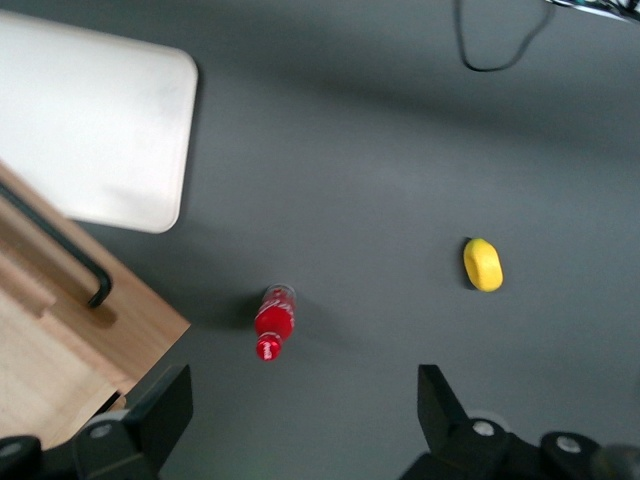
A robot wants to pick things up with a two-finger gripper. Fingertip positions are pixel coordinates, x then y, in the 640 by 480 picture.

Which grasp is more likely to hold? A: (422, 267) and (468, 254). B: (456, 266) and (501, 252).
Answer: B

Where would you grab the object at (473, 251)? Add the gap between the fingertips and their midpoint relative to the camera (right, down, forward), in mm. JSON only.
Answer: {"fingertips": [[456, 282], [503, 250]], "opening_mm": 90, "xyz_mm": [246, 42, 611]}

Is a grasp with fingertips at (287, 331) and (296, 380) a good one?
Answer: No

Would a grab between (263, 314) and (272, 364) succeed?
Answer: Yes

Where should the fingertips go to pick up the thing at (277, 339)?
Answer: [[250, 335], [290, 342]]

